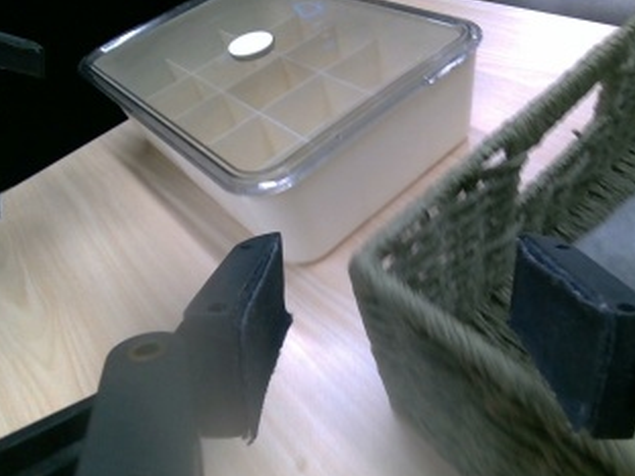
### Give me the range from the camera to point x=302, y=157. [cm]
Around 23.1 centimetres.

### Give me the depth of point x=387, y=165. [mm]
Around 280 millimetres.

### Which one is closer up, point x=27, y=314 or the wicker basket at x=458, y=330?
The wicker basket at x=458, y=330.

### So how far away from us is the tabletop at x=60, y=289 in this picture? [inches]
Around 13.4 inches.

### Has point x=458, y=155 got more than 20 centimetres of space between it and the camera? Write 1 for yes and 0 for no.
1

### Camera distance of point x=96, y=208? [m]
Around 0.397 metres.

